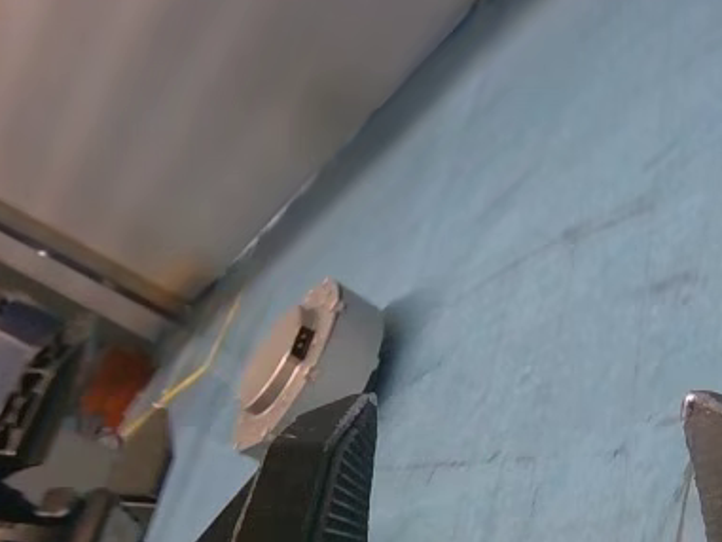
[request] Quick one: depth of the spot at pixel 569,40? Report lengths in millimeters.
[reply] It's about 413 mm away.
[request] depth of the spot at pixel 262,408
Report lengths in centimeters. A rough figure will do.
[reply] The camera is 35 cm from the spot at pixel 262,408.
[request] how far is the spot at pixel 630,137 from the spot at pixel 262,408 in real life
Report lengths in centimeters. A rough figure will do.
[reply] Straight line: 20 cm.
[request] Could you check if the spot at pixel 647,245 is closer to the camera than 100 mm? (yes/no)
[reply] No.
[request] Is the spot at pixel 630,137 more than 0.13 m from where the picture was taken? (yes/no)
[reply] Yes.
